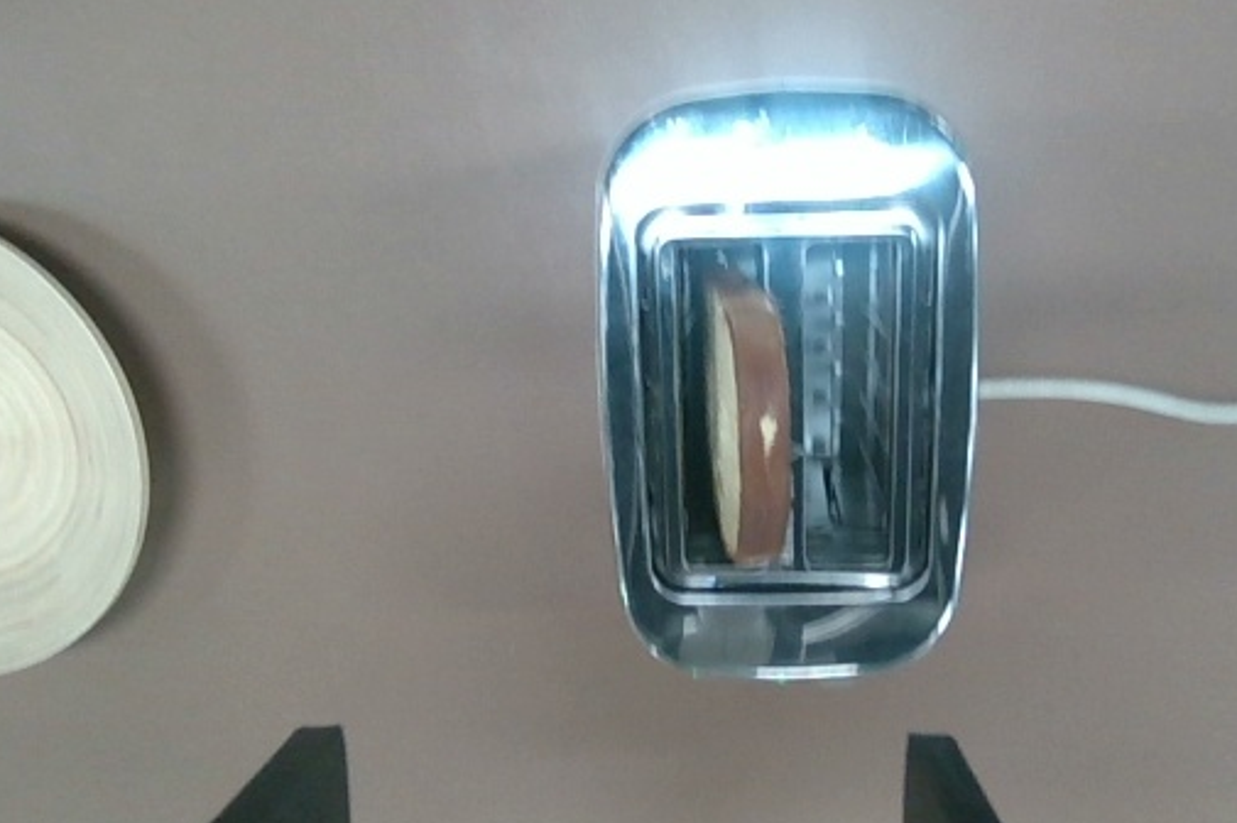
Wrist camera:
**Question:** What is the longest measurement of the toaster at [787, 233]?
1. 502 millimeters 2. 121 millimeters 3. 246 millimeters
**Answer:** 3

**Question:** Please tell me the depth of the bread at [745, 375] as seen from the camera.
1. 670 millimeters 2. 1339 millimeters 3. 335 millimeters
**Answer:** 3

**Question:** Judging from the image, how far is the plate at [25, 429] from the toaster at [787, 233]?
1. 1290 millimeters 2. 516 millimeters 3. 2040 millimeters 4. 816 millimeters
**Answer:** 2

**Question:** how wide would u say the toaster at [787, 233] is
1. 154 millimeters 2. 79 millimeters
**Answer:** 1

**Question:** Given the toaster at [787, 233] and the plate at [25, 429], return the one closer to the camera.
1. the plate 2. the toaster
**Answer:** 2

